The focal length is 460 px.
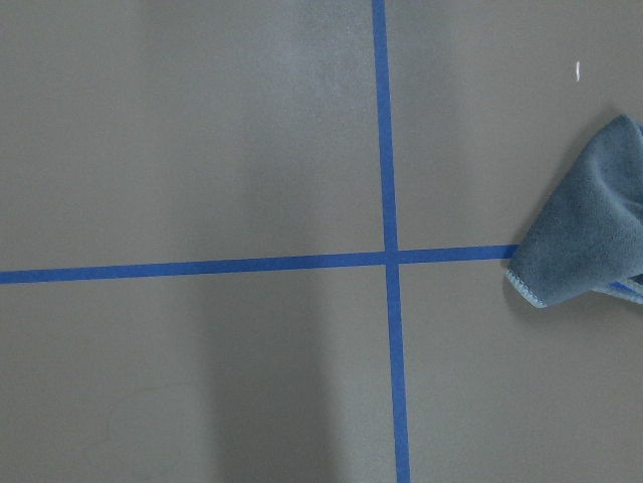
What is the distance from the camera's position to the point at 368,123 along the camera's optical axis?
0.362 m

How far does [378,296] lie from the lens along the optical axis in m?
0.355

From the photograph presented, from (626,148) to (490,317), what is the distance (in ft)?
0.502

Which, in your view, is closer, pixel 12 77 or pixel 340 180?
pixel 340 180

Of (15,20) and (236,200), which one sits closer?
(236,200)

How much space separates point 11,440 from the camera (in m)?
0.373

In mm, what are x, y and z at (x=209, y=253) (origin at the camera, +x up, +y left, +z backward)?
(-10, 89, -367)

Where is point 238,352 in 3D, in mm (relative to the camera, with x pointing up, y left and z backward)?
(-88, 65, -361)

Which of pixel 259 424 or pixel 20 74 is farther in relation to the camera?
pixel 20 74

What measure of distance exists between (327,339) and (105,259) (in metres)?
0.189

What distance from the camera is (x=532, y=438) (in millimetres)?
340

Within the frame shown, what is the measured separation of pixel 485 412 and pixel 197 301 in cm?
23.4

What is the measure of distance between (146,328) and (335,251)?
16.2cm

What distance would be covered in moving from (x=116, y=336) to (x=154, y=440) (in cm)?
8.6

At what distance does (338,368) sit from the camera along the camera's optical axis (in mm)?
354

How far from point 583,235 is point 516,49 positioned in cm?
15.2

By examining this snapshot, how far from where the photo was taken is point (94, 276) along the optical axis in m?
0.374

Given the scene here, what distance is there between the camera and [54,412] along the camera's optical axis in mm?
371

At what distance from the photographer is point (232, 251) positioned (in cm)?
36.6

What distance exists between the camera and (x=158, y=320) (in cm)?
36.8

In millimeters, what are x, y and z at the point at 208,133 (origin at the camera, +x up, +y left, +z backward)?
(85, 91, -372)
